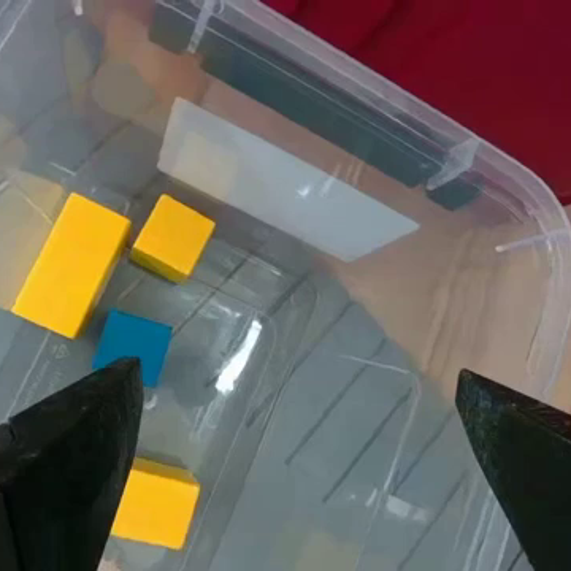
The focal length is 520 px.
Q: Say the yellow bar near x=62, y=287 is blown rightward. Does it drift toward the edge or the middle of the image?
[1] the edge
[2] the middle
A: [2] the middle
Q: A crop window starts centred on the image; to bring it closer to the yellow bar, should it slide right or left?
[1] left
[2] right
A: [1] left
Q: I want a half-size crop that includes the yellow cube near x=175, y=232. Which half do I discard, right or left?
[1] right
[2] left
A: [1] right
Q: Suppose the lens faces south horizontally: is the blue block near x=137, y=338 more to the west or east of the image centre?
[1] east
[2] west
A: [1] east
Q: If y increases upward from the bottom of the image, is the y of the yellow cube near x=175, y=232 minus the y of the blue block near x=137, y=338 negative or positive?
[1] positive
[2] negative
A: [1] positive
